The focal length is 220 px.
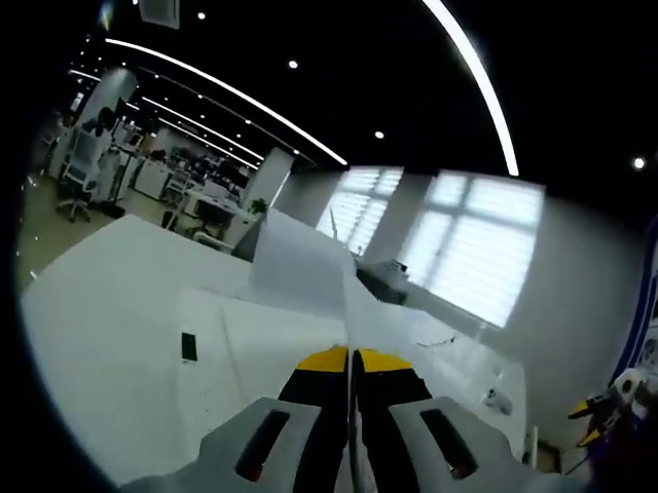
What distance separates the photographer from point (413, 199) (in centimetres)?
317.3

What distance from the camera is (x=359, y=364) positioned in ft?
0.312

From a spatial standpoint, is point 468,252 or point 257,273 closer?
point 257,273

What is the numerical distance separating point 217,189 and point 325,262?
3467mm

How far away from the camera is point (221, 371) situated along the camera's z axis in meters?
0.116

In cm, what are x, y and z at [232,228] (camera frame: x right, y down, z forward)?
(-175.6, -31.0, 294.6)

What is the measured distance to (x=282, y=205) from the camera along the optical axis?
6274 mm

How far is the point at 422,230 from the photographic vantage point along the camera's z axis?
291.2 cm

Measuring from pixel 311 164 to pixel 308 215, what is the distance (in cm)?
176.2

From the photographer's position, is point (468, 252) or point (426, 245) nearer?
point (468, 252)

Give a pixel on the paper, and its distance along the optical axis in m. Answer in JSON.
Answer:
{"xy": [298, 262], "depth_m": 0.354}

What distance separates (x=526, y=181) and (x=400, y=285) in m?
2.217

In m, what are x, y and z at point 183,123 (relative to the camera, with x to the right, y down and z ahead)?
(-4.329, -3.283, 3.694)

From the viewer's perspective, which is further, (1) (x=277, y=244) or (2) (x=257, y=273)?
(1) (x=277, y=244)

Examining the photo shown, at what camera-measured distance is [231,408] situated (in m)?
0.090

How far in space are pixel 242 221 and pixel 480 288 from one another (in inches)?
131.75

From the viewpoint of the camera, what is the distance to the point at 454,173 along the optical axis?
2.820m

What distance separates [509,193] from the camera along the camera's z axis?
216.1 cm
